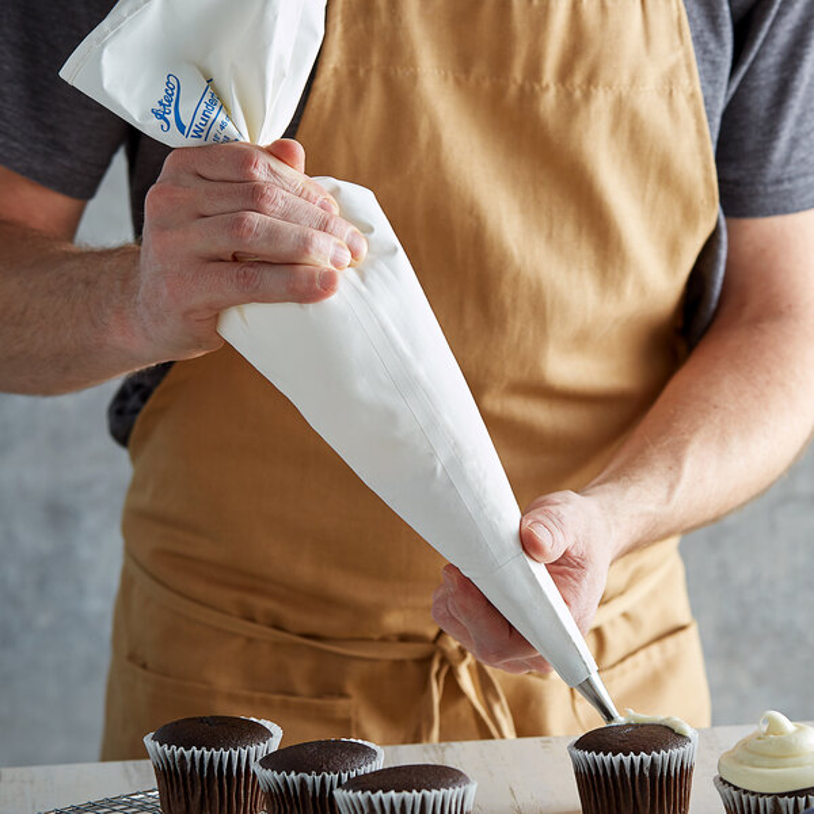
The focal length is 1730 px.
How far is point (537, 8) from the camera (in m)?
1.08
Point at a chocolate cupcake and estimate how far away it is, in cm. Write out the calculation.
Pixel: (210, 764)
Endpoints: (156, 775), (276, 748)
Size in the image = √((276 - 156)² + (775 - 748)²) = 123 px
Physical size ≈ 6.6 cm
Distance = focal length × physical size / size in the image = 1730 × 6.6 / 123 = 92.8 cm
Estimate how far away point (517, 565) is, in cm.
88.3
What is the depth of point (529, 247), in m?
1.08
